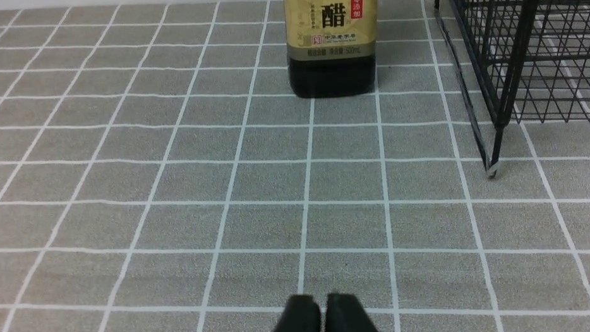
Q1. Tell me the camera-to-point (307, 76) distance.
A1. 41.0 cm.

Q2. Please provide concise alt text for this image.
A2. A dark bottle with a gold label and a black wire mesh object stand on a grey tiled surface.

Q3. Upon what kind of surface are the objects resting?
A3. Grey tiles with pale grout lines

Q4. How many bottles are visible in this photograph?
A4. One bottle

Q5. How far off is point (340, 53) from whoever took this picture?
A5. 39.7 cm.

